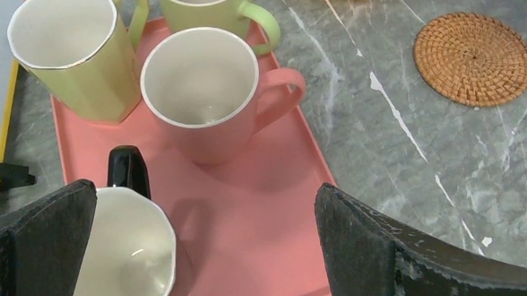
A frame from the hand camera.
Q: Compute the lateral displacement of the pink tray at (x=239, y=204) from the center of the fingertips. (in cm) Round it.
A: For the pink tray at (x=239, y=204): 2 centimeters right.
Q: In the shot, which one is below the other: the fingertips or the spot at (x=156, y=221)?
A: In the shot, the spot at (x=156, y=221) is below the fingertips.
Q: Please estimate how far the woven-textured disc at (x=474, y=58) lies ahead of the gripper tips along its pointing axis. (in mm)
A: Approximately 216 millimeters.
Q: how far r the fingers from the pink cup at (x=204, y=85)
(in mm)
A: It measures 189 millimeters.
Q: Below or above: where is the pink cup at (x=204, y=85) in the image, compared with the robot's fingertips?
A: The pink cup at (x=204, y=85) appears above the robot's fingertips in the image.
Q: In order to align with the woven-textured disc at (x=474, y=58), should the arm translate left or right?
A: Right.
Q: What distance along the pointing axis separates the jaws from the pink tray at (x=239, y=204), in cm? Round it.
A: Close to 9 centimeters.
